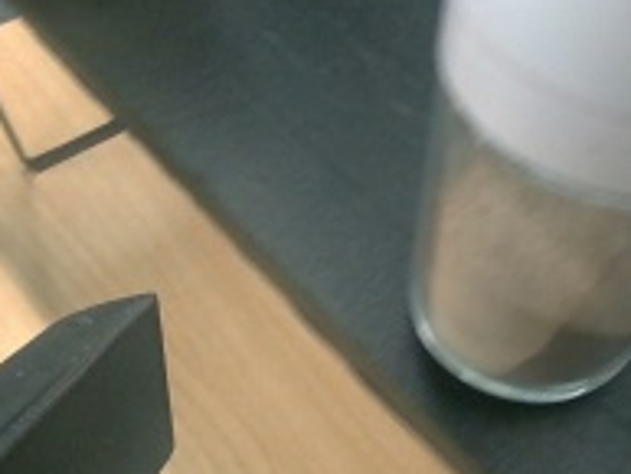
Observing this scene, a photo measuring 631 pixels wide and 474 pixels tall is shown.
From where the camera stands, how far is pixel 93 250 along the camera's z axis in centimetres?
46.8

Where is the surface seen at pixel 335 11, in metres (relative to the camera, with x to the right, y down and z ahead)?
(0.009, -0.089, 0.287)

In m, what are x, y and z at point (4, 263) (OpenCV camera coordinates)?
(-0.185, 0.017, 0.464)

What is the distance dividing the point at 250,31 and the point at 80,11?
0.063 metres

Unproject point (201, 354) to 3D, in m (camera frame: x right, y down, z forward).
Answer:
(-0.063, 0.067, 0.415)

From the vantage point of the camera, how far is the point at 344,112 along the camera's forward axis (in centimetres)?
25.1

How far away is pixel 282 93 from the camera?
0.843 feet

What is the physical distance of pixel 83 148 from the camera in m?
0.527

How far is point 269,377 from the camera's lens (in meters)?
0.404

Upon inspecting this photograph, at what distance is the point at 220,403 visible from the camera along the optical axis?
0.395m

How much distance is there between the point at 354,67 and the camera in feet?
0.874

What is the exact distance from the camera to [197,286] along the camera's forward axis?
0.446 metres

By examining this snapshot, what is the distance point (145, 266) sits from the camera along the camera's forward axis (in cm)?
45.8

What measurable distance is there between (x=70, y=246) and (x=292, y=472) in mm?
207
